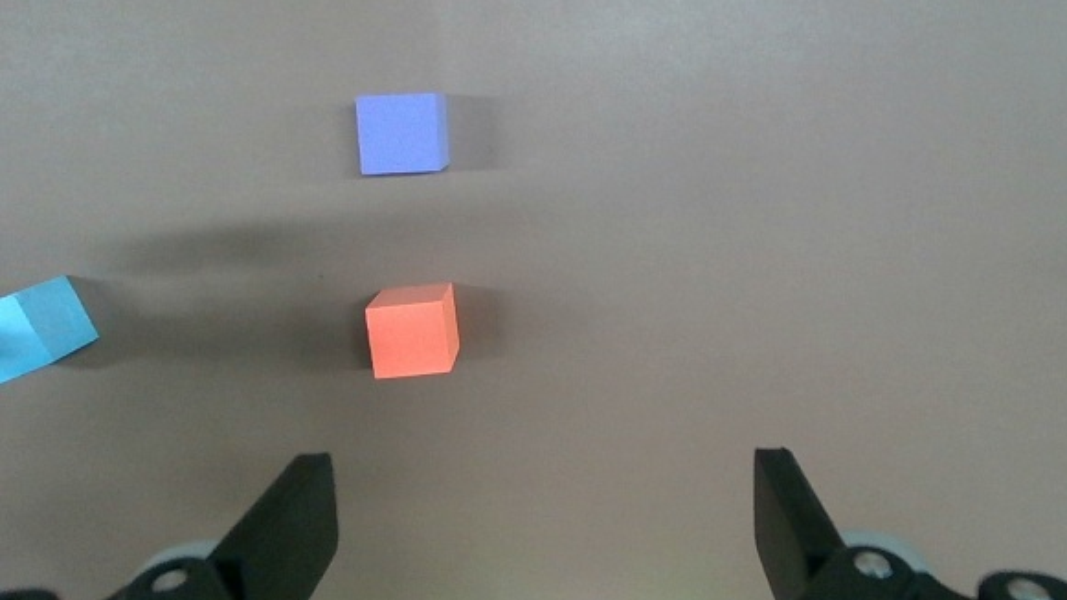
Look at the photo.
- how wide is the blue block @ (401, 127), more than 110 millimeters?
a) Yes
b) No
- b)
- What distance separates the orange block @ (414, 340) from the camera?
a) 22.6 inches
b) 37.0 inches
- a)
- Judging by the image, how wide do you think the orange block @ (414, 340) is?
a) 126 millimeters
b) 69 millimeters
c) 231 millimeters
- b)
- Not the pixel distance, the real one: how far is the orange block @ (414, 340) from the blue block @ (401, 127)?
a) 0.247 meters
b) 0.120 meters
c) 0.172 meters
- c)
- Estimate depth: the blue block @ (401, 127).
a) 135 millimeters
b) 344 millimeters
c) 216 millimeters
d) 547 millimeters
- d)
